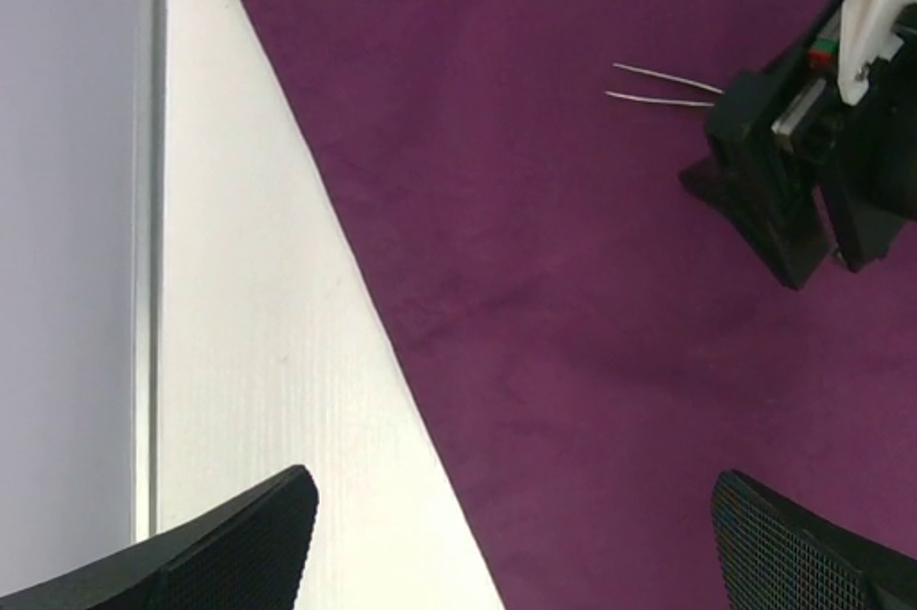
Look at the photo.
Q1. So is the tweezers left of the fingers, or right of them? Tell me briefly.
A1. Pretty sure it's right.

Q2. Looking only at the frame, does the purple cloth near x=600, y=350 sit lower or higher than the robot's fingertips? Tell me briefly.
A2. In the frame, the purple cloth near x=600, y=350 appears higher than the robot's fingertips.

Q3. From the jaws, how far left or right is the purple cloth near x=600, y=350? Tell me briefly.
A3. Best guess: 4.3 centimetres right.

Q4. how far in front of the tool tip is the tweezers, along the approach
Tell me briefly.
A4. 26.3 centimetres along the approach axis.

